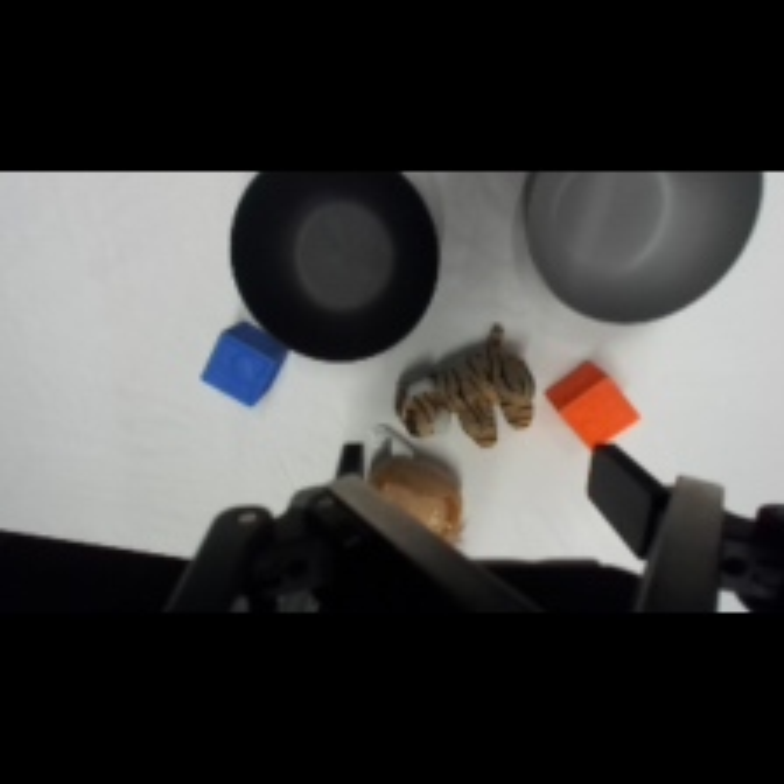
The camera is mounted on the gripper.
[request] Find a blue cube. Give the pixel, then the depth in cm.
[reply] (243,365), 39.8 cm
[request] Locate a black bowl and estimate the distance from the camera (cm).
[reply] (334,260), 41.0 cm
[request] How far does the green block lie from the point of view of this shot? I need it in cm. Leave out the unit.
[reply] Not visible.
[request] Where in the image can you see a brown ball-like toy?
[reply] (421,495)
[request] Can I get the width of the orange cube? I need it in cm. Leave out the unit.
[reply] 5.7
